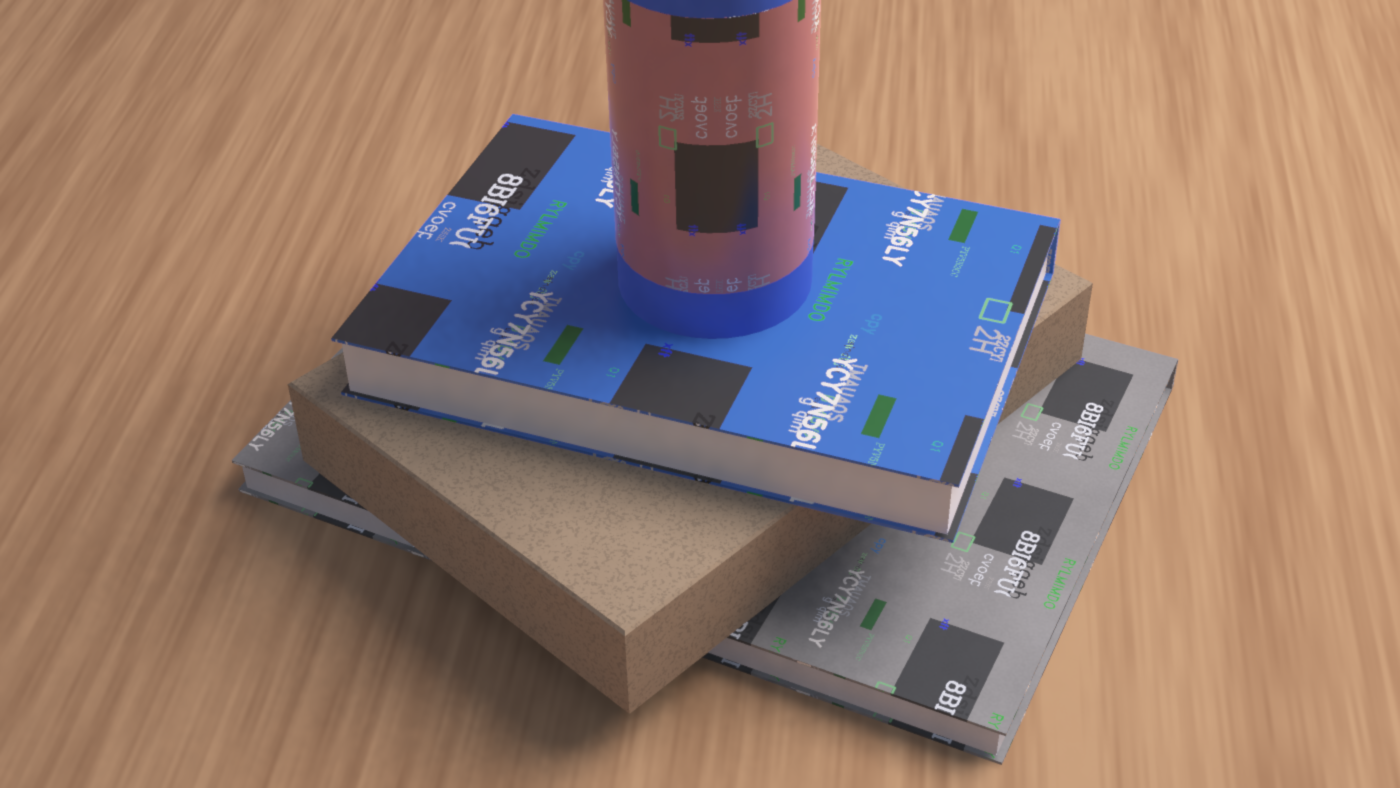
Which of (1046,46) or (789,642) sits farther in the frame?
(1046,46)

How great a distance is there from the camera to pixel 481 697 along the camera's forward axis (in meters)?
0.489

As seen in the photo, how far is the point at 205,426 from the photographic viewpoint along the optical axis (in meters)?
0.570

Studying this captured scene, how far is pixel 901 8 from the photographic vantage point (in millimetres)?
755

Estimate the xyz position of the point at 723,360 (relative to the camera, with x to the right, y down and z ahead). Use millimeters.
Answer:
(6, -9, 493)

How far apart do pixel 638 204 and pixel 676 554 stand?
0.089m

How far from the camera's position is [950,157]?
67.4 cm

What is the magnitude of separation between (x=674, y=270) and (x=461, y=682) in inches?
4.75

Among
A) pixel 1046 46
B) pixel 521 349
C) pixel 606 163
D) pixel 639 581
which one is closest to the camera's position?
pixel 639 581

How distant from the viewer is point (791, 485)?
0.479 metres

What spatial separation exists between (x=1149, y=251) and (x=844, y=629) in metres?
0.211

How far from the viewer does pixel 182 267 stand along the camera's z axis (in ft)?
2.071

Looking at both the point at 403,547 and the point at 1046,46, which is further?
the point at 1046,46

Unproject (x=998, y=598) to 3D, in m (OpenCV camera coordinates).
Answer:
(0.078, 0.054, 0.496)

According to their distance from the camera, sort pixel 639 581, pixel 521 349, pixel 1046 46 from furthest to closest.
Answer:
pixel 1046 46 > pixel 521 349 > pixel 639 581

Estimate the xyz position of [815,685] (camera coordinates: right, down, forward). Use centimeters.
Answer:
(3.0, 7.5, 48.6)

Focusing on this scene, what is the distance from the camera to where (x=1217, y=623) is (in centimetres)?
50.5

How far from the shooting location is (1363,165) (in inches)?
26.24

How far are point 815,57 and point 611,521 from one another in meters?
0.126

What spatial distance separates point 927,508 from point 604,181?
15.2 centimetres

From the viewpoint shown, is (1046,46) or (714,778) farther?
(1046,46)

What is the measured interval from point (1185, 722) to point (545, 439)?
0.589ft

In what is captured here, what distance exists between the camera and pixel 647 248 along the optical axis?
488 millimetres
